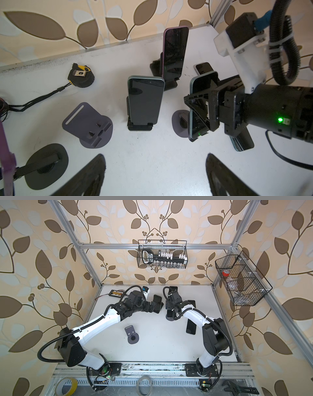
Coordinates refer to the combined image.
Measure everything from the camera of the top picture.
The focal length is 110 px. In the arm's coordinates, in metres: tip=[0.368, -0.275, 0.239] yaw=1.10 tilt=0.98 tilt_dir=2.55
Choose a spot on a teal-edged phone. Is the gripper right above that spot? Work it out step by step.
Teal-edged phone: at (203, 83)
Where the gripper would land: (140, 161)
Error right in the image ≈ 0.109 m
Error up in the image ≈ 0.130 m
Image right, in the arm's axes = (cos(yaw), sin(yaw)) = (cos(1.10), sin(1.10)) = (0.454, 0.891)
Image up, in the arm's axes = (-sin(yaw), cos(yaw)) = (-0.891, 0.454)
Move = error right · image right + error up · image up = 0.109 · (0.454, 0.891) + 0.130 · (-0.891, 0.454) = (-0.066, 0.156) m
New position = tip + move = (0.368, -0.275) + (-0.066, 0.156) = (0.302, -0.119) m
Length of the move = √((-0.066)² + 0.156²) = 0.169 m
Lined up (within 0.02 m)? 0.169 ≥ 0.02, so no
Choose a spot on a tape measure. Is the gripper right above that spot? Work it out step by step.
Tape measure: at (80, 76)
Where the gripper would land: (140, 161)
Error right in the image ≈ -0.192 m
Error up in the image ≈ 0.209 m
Image right, in the arm's axes = (cos(yaw), sin(yaw)) = (cos(1.10), sin(1.10)) = (0.454, 0.891)
Image up, in the arm's axes = (-sin(yaw), cos(yaw)) = (-0.891, 0.454)
Move = error right · image right + error up · image up = -0.192 · (0.454, 0.891) + 0.209 · (-0.891, 0.454) = (-0.273, -0.076) m
New position = tip + move = (0.368, -0.275) + (-0.273, -0.076) = (0.095, -0.351) m
Length of the move = √((-0.273)² + (-0.076)²) = 0.283 m
Lined up (within 0.02 m)? 0.283 ≥ 0.02, so no
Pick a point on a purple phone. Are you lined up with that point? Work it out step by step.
Purple phone: at (175, 52)
Where the gripper would land: (140, 161)
Error right in the image ≈ 0.076 m
Error up in the image ≈ 0.248 m
Image right, in the arm's axes = (cos(yaw), sin(yaw)) = (cos(1.10), sin(1.10)) = (0.454, 0.891)
Image up, in the arm's axes = (-sin(yaw), cos(yaw)) = (-0.891, 0.454)
Move = error right · image right + error up · image up = 0.076 · (0.454, 0.891) + 0.248 · (-0.891, 0.454) = (-0.186, 0.180) m
New position = tip + move = (0.368, -0.275) + (-0.186, 0.180) = (0.182, -0.095) m
Length of the move = √((-0.186)² + 0.180²) = 0.259 m
Lined up (within 0.02 m)? 0.259 ≥ 0.02, so no
